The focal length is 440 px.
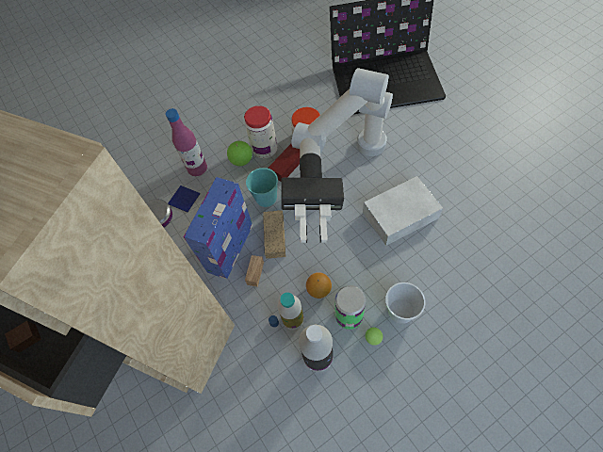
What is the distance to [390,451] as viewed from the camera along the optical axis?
907 millimetres

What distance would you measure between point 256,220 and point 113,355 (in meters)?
0.597

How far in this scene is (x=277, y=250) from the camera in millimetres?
1107

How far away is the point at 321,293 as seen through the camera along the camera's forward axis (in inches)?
40.69

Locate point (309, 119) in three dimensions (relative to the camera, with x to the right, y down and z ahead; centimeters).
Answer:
(2.2, -29.8, 122.5)

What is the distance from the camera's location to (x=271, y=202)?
1197 millimetres

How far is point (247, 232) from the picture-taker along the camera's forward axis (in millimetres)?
1157

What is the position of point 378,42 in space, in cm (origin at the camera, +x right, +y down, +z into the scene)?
(24.2, -57.8, 139.0)

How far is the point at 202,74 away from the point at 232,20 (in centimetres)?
28.4

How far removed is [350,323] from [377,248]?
23.1 cm

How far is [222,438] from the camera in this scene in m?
0.940

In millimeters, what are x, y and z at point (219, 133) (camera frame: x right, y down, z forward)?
(-253, -285, 1348)

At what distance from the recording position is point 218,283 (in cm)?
111.1

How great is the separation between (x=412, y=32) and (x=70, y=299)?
127.8 centimetres

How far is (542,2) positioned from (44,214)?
1715mm

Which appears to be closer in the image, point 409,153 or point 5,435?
point 5,435

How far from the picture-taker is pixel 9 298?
44.0 cm

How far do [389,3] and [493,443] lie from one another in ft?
3.869

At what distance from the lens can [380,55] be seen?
56.01 inches
